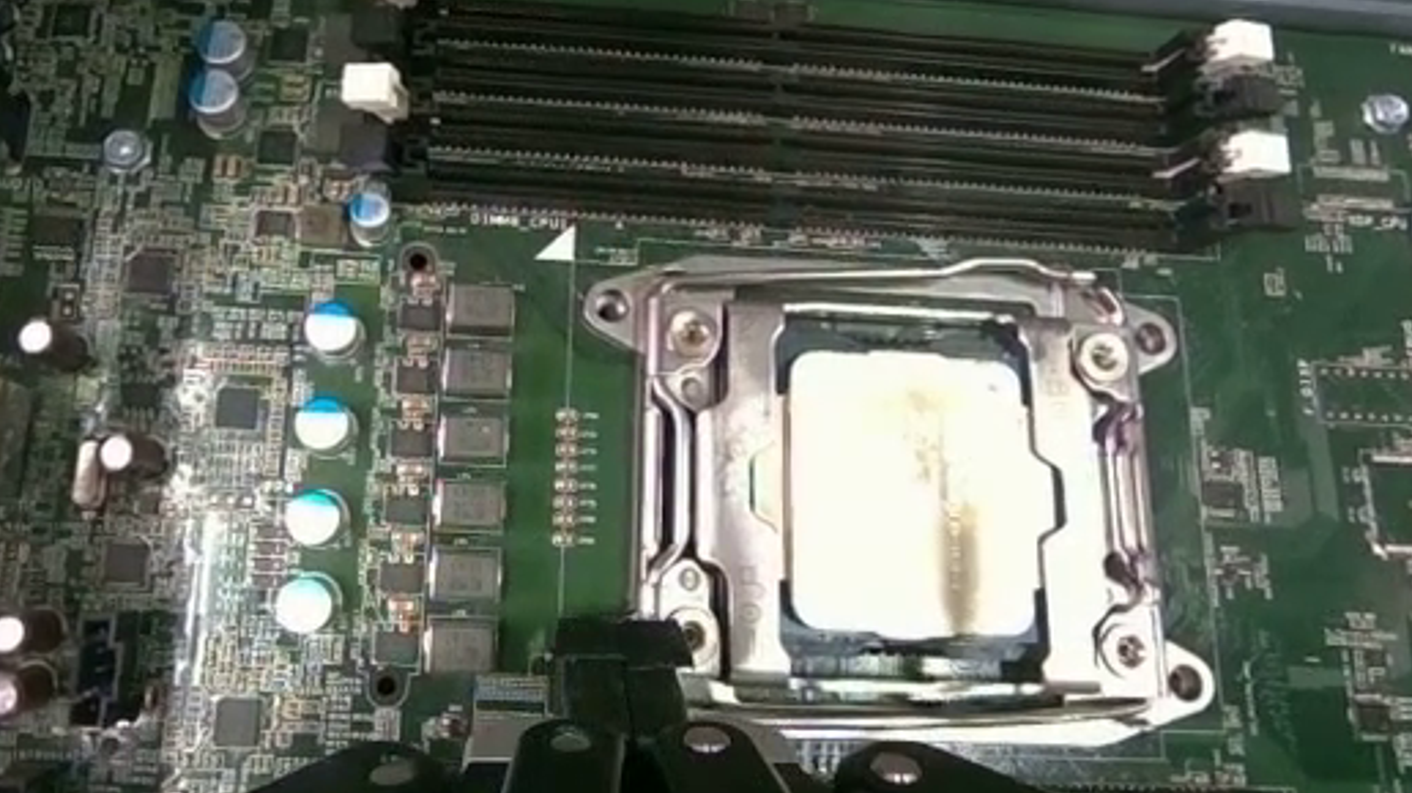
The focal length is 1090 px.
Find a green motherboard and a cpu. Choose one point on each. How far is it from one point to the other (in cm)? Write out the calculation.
Green motherboard: pixel (228, 403), depth ≈ 17.3 cm
Cpu: pixel (909, 488), depth ≈ 17.1 cm
Gap across the image ≈ 10.9 cm
Depth gap = 17.3 − 17.1 = 0.2 cm
Straight-line distance = √(gap across the image² + depth gap²) = √(10.9² + 0.2²) = 10.9 cm
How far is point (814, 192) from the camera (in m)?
0.19
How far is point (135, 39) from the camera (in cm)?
18.8
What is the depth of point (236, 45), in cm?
18.1
